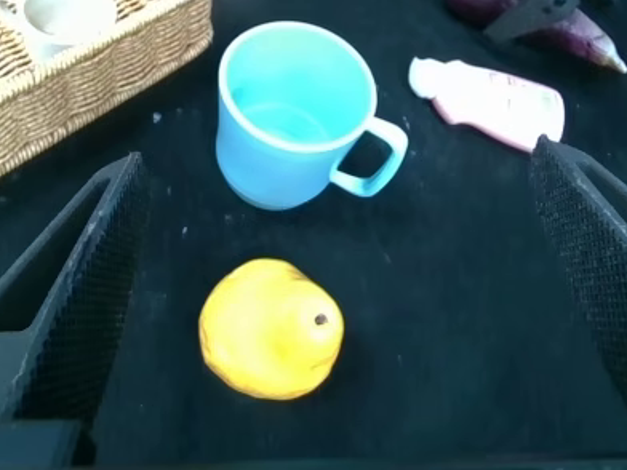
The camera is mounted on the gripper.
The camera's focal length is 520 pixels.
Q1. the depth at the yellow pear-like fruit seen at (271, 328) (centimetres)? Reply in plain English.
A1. The photo places the yellow pear-like fruit seen at (271, 328) at a depth of 23.3 centimeters.

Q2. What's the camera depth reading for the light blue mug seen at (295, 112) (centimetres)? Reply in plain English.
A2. From the viewpoint of this photo, the light blue mug seen at (295, 112) is 33.3 centimeters away.

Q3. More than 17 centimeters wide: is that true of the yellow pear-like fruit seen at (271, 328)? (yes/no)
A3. No.

